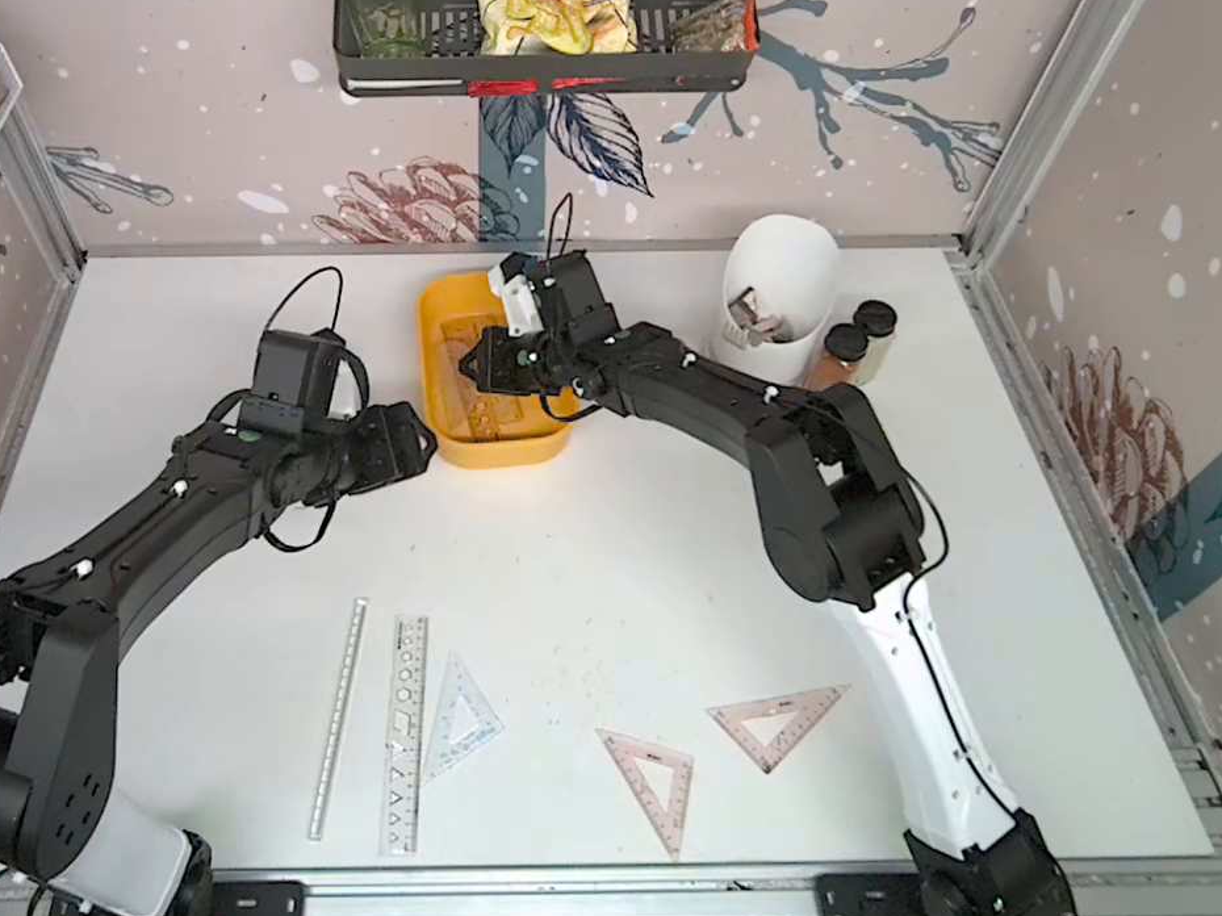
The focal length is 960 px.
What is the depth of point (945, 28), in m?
1.07
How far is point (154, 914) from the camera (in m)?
0.63
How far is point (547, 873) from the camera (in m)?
0.78
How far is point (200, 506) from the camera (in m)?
0.59
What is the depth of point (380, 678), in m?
0.88
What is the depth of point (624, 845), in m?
0.79
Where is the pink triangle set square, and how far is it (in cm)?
(669, 814), 80.2 cm
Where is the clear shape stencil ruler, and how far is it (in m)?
(407, 715), 0.856 m
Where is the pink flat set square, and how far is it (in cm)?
(804, 707), 85.8 cm
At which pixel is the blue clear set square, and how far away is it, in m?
(456, 685), 0.876 m
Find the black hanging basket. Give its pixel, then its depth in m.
(405, 19), 0.917 m
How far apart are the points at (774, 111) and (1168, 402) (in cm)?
51.2
